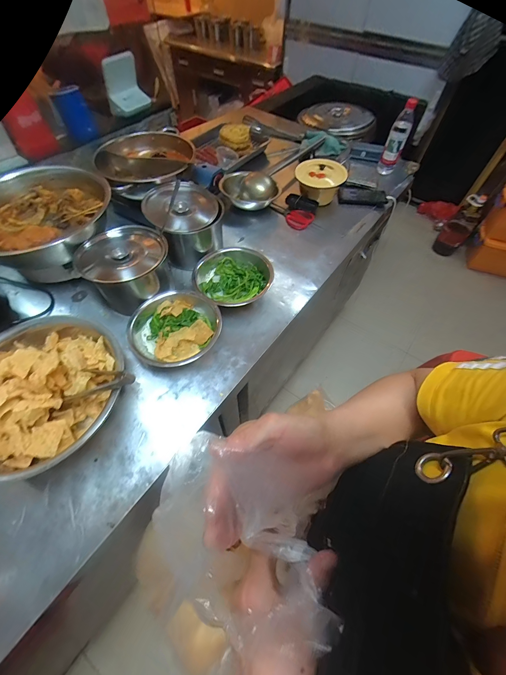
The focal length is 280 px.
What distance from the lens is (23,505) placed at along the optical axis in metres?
0.48

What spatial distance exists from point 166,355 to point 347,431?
1.429 ft

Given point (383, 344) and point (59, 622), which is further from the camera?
point (383, 344)

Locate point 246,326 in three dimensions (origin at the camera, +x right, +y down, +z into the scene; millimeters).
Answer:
(-16, -27, 693)

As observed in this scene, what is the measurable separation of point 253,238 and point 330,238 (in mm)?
249

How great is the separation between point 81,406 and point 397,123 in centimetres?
141.3

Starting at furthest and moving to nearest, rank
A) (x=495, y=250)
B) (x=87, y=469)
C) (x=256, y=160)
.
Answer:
(x=495, y=250) → (x=256, y=160) → (x=87, y=469)

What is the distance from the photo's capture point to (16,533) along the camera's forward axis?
1.506ft

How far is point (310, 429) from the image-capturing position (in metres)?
0.23

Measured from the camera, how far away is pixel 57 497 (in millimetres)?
487

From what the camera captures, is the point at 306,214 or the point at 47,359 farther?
the point at 306,214

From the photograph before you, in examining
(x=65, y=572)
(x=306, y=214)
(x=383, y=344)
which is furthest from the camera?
(x=383, y=344)

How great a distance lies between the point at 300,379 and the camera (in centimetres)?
163.8

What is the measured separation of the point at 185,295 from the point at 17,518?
0.52m

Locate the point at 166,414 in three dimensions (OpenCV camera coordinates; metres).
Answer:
(-0.179, 0.161, 0.572)

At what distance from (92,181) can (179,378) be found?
643mm

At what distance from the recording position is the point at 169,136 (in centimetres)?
94.9

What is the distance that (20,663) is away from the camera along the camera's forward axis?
72.0cm

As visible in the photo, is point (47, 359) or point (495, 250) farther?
point (495, 250)

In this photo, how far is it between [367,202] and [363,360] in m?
0.93

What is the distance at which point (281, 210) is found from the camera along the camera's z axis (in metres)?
0.97

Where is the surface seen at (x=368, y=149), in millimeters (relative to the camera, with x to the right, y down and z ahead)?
(491, -797, 1167)

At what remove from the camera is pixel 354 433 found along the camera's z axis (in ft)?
0.88
